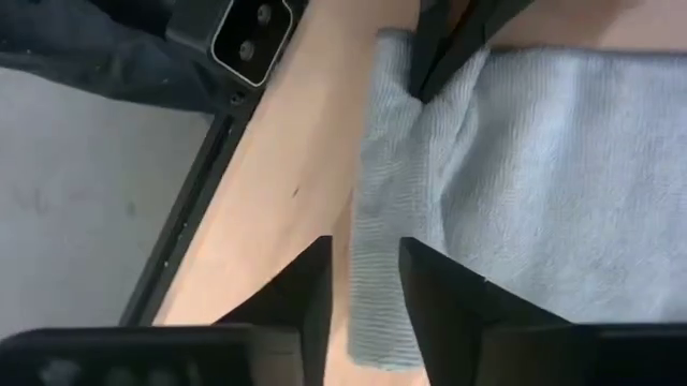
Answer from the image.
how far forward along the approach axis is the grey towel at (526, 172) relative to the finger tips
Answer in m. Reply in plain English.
Moving straight along its axis, the tool tip reaches the level of the grey towel after 0.063 m.
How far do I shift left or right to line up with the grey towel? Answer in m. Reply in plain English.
In the left-right direction, the grey towel is displaced from the claw by 0.077 m right.
